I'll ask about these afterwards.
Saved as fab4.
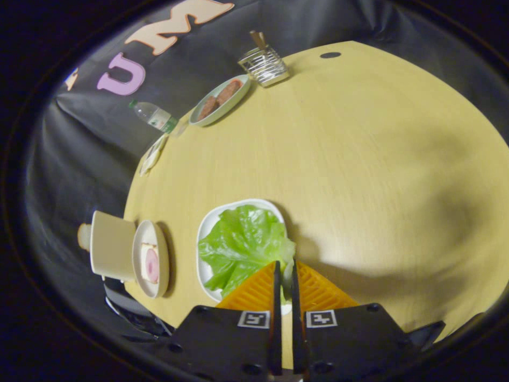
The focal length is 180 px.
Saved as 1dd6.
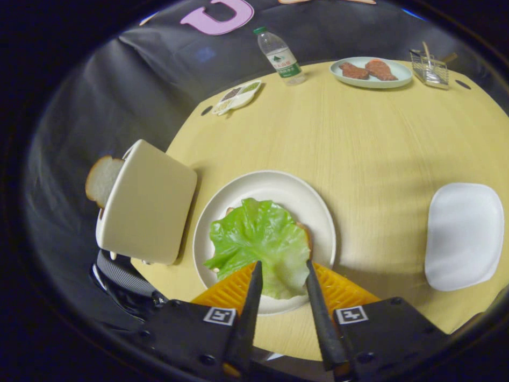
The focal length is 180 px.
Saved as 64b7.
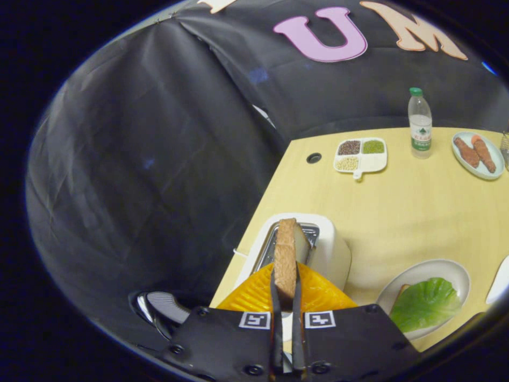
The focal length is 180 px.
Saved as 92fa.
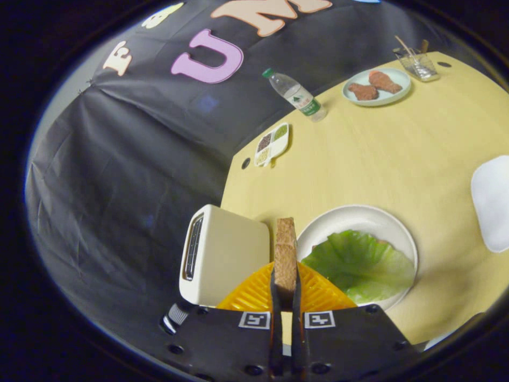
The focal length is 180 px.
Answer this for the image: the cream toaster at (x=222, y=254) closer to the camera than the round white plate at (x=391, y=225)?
no
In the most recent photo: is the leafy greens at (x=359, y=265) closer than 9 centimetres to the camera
no
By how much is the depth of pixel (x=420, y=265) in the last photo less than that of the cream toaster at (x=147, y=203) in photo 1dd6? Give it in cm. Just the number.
13.6
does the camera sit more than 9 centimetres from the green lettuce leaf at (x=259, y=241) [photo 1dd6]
yes
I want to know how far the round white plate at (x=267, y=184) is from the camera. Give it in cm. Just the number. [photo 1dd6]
24.4
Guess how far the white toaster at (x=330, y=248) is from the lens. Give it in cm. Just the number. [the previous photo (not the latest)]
18.7
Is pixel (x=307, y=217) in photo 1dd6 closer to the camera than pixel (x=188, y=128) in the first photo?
yes
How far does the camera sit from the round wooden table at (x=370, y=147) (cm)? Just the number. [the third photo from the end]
20.2
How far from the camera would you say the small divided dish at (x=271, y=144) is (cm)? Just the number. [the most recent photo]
57.5
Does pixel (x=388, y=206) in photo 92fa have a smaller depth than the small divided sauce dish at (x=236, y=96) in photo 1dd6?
yes
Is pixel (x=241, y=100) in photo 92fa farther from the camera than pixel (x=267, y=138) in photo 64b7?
no
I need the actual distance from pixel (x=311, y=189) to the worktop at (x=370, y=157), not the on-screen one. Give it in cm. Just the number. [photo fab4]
7.7
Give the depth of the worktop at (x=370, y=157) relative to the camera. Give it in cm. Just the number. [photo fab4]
15.3
